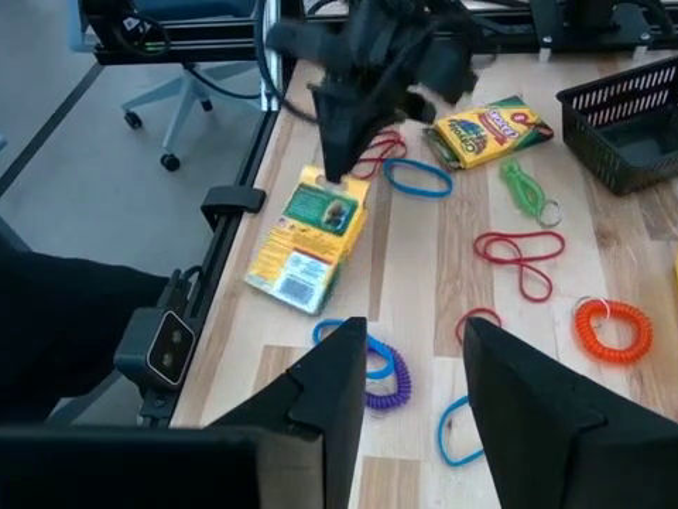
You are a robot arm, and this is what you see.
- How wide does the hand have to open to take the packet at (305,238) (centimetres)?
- 6.7 cm
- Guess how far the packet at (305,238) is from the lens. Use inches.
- 15.0 in
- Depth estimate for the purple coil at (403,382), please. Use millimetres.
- 328 mm
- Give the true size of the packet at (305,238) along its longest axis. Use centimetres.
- 10.5 cm
